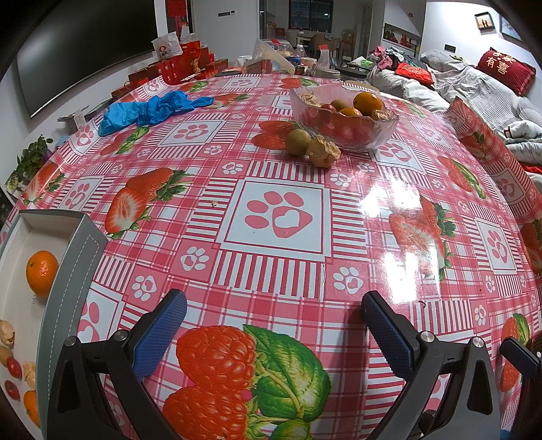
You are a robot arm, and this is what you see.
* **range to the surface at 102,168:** 202 mm
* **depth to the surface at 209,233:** 141 mm
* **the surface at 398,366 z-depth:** 62 mm
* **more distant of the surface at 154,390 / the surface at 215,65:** The surface at 215,65
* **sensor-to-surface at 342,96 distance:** 236 mm
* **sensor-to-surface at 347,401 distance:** 77 mm
